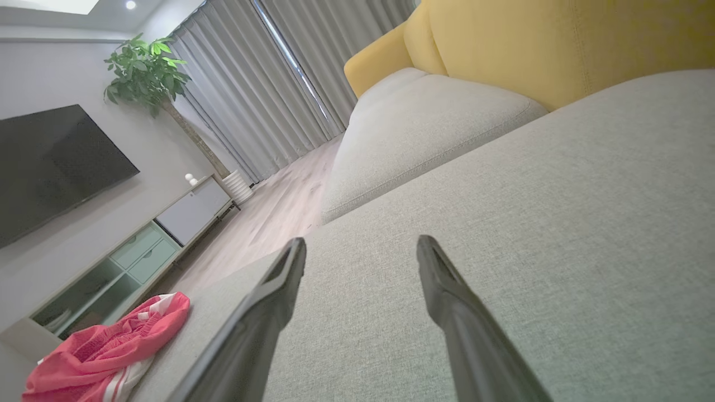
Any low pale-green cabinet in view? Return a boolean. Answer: True
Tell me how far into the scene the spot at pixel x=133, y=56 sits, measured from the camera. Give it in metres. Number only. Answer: 2.57
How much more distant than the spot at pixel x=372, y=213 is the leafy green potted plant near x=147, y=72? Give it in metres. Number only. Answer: 2.20
